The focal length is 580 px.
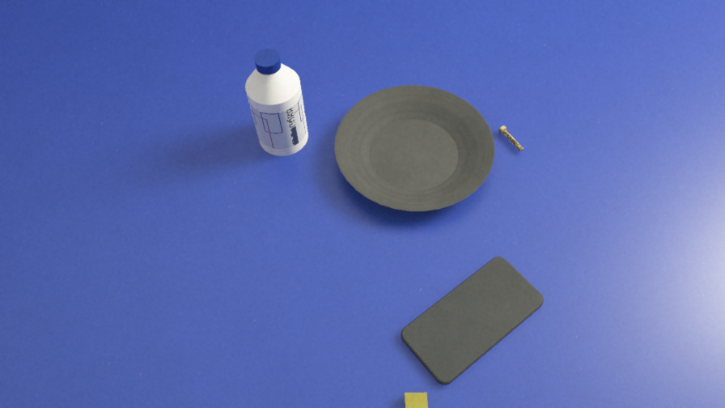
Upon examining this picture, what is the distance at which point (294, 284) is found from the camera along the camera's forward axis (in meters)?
0.679

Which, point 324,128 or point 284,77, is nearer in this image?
point 284,77

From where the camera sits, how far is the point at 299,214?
2.399 ft

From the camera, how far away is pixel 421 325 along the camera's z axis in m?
0.641

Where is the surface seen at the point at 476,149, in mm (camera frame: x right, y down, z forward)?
(149, -71, 762)

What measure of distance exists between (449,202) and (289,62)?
345 mm

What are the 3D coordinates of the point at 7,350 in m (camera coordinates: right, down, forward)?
(-0.391, 0.161, 0.644)

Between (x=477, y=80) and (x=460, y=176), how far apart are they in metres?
0.181

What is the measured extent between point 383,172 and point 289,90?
0.161 meters

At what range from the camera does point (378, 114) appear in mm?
802

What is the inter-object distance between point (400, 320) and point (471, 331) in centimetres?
7.8

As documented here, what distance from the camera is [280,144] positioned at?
0.760 m

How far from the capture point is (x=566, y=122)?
2.630ft

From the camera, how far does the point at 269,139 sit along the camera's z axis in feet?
2.477

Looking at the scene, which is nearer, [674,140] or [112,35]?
[674,140]

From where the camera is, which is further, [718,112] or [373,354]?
[718,112]

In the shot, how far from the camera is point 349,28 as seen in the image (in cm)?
91.3
